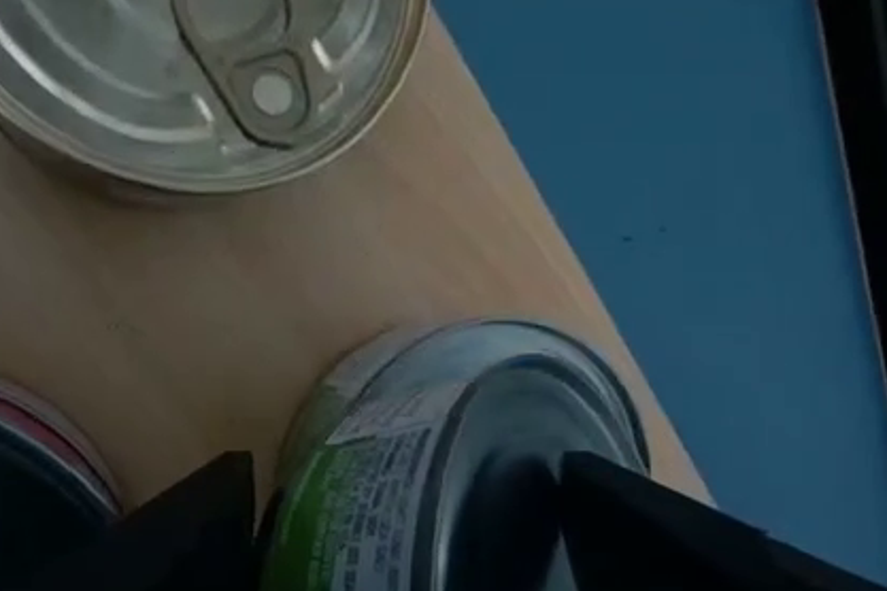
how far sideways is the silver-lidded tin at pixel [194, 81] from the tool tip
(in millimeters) Left by 35 mm
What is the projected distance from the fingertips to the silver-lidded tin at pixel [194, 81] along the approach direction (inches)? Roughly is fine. 1 in
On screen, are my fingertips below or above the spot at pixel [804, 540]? Above
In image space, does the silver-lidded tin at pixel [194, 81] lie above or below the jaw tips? Above
